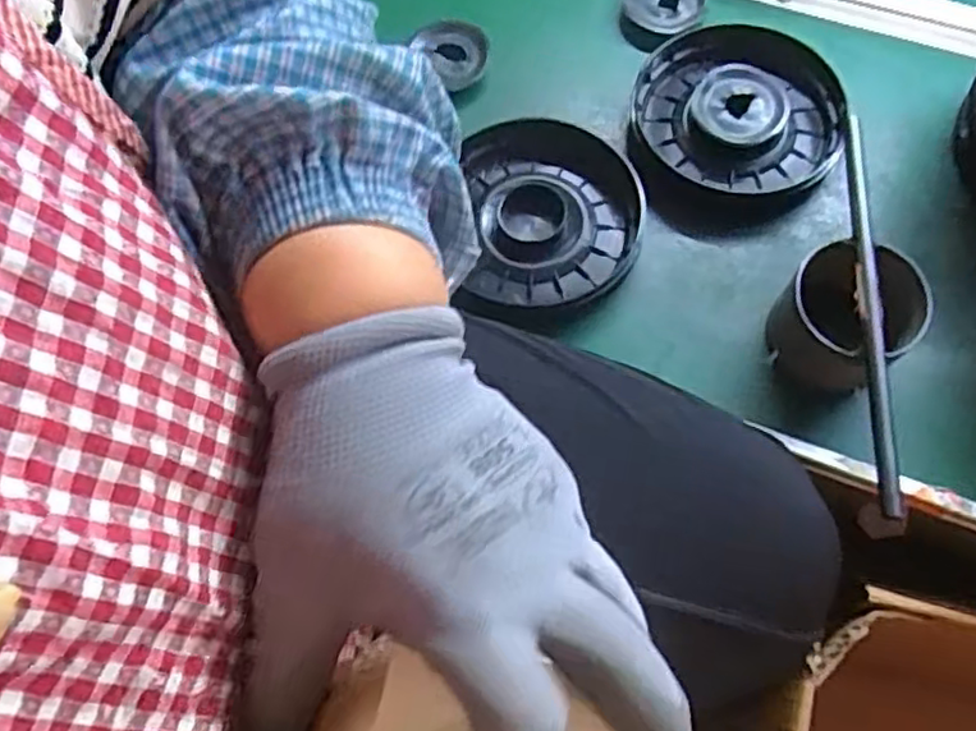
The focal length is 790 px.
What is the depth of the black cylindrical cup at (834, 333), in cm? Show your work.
Endpoints: (783, 379), (906, 257)
Physical size ≈ 10.1 cm
Apparent size = sqrt((906 - 783)^2 + (379 - 257)^2) = 173 px
Distance from the camera = focal length * physical size / apparent size = 790 * 10.1 / 173 = 46.1 cm
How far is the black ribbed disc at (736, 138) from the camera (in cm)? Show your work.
Endpoints: (626, 128), (846, 128)
Physical size ≈ 14.8 cm
Apparent size = 846 - 626 = 220 px
Distance from the camera = focal length * physical size / apparent size = 790 * 14.8 / 220 = 53.1 cm
